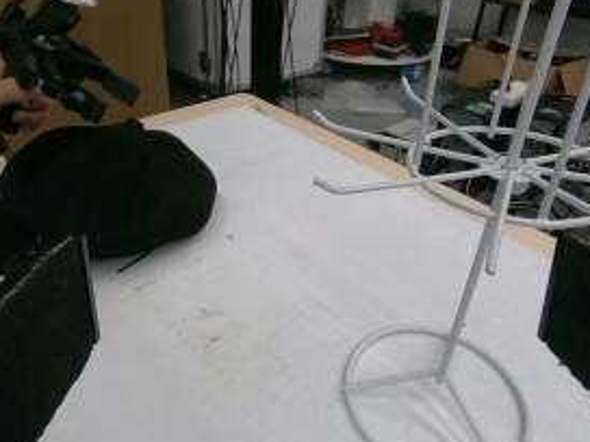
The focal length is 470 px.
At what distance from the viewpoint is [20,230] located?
0.464m

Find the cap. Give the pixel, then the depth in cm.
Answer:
(94,193), 44.4 cm

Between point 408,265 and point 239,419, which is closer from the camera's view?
point 239,419

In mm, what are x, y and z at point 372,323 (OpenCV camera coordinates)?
(67, 91, 417)

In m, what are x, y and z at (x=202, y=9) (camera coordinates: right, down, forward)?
(-0.432, -0.984, 2.187)

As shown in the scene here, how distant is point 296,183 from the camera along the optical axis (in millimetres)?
617

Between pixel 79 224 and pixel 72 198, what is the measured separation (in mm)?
29

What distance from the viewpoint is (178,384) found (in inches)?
13.97

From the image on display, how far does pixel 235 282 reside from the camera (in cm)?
45.2

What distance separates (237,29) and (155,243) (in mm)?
1316

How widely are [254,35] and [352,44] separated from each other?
5.254ft

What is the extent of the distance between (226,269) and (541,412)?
0.950 ft

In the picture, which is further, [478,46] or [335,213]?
[478,46]

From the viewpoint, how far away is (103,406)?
334 millimetres

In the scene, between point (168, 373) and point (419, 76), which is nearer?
point (168, 373)

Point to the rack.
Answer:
[491, 189]

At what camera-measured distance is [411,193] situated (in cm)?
60.5

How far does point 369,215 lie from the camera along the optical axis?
1.837 feet

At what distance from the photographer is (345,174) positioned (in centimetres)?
64.1
